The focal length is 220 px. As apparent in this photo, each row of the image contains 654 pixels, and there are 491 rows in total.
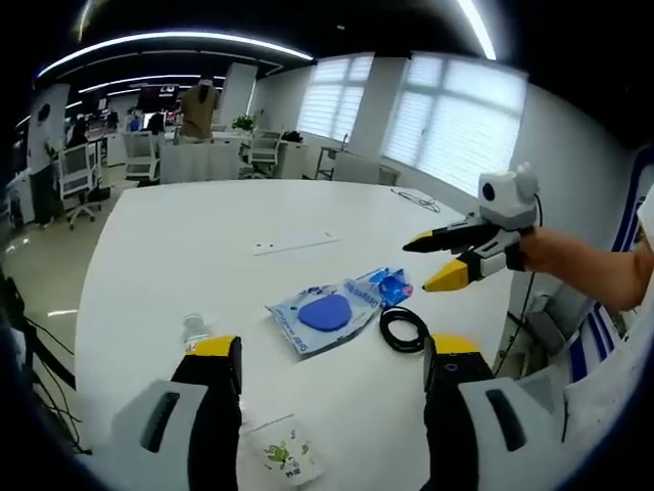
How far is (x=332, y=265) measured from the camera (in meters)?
0.54

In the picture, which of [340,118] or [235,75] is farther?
[235,75]

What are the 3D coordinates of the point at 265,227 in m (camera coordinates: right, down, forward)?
(-0.202, -0.047, 0.622)

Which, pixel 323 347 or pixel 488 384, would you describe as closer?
pixel 488 384

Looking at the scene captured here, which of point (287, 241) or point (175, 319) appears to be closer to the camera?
point (175, 319)

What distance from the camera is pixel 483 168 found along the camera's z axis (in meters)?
1.87

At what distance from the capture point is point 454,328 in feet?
1.42

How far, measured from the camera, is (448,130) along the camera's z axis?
2.09 metres

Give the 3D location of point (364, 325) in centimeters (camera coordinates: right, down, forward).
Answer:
(6.1, 15.9, 39.3)

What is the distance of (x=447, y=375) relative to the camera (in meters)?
0.07

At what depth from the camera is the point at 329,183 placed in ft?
4.18

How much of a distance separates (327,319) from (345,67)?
13.965 feet

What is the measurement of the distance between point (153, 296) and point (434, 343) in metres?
0.44

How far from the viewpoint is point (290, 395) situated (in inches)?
9.51

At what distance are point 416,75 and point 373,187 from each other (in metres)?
2.22

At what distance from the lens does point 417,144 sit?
95.77 inches

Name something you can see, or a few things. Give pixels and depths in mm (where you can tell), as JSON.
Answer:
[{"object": "small crumpled wrapper", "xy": [281, 455]}, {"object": "clear water bottle", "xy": [194, 327]}, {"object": "flush power strip", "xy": [296, 243], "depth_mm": 591}, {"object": "blue packet", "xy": [386, 286], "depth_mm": 499}, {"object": "white table", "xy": [184, 246], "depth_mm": 442}, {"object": "coiled black cable", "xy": [407, 329]}]

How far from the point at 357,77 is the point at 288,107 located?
2.05 meters
